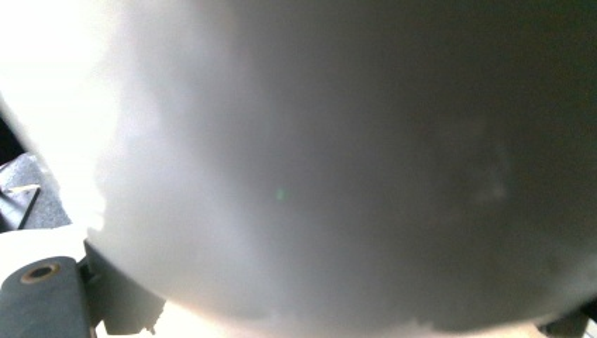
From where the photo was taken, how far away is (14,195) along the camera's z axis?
1.320m

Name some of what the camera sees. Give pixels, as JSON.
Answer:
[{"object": "tumbler", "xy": [317, 161]}]
